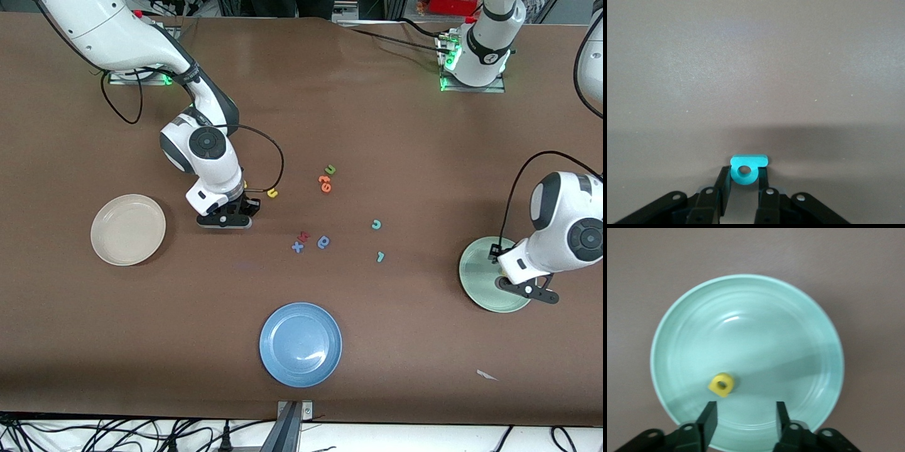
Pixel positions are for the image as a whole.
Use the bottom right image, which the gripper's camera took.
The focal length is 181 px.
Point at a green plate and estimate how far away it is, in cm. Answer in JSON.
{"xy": [746, 321], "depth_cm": 19.4}
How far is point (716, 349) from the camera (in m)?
0.20
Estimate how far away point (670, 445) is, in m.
0.10
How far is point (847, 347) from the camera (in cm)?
20.1
